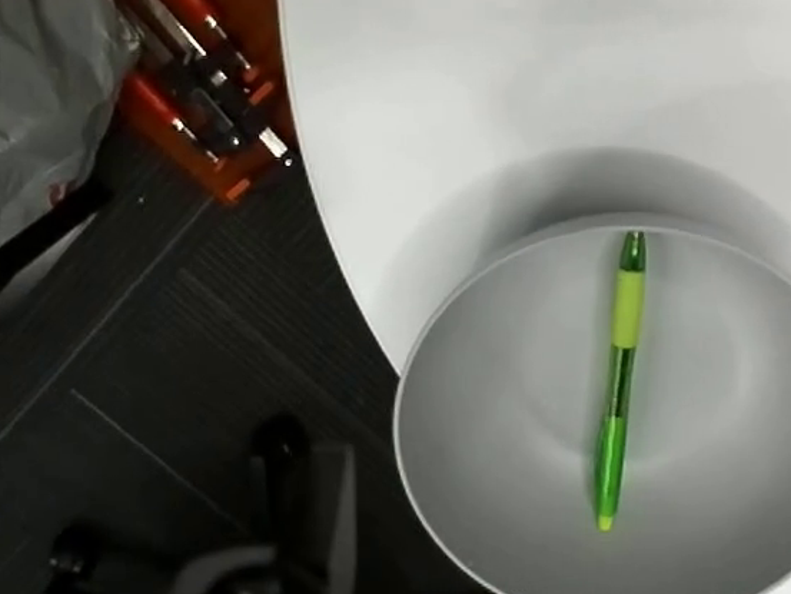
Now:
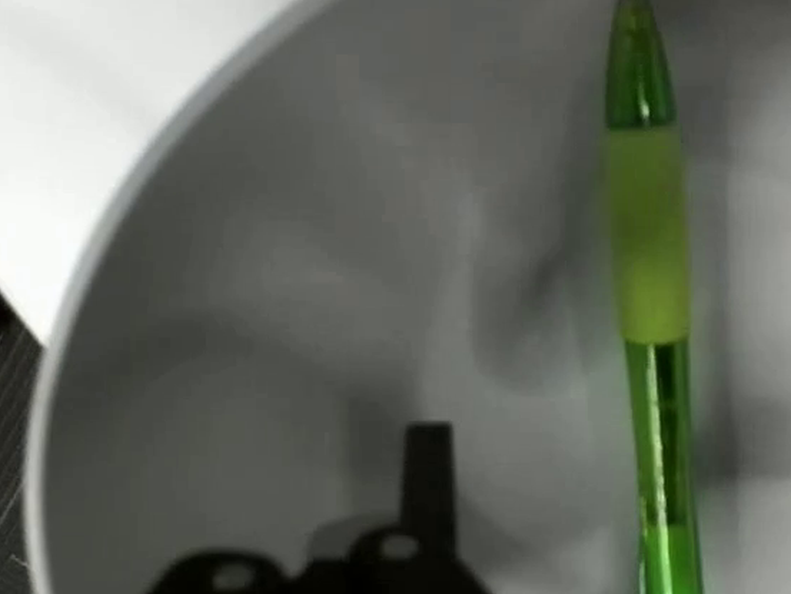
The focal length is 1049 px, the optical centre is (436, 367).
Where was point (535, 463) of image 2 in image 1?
[557, 381]
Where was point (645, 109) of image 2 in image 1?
[627, 256]
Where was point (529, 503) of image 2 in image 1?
[552, 397]
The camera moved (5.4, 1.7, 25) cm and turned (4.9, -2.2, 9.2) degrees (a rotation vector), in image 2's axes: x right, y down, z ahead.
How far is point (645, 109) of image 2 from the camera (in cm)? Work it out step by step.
Same point in image 1: (627, 256)
Lens distortion: small
Without the rotation = (627, 256) rotated by (-4.9, 2.2, -9.2) degrees = (654, 313)
Shift in y = 313 - 109 = 204 px
Pixels from centre = 313 - 367 = -54 px
Depth = (focal length * move down - pixels from centre * move ahead) / shift = (1049 * 1.7 - (-54) * 25) / 204 = (1783.3 - (-1350)) / 204 = 3133.3 / 204 = 15.4 cm
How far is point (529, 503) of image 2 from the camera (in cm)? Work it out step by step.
Same point in image 1: (552, 397)
Lens distortion: small
Without the rotation = (552, 397) rotated by (-4.9, 2.2, -9.2) degrees = (604, 465)
Shift in x = 604 - 529 = 75 px
Pixels from centre = 604 - 436 = 168 px
Depth = (focal length * move right - pixels from centre * move ahead) / shift = (1049 * 5.4 - 168 * 25) / 75 = (5664.6 - 4200) / 75 = 1464.6 / 75 = 19.5 cm
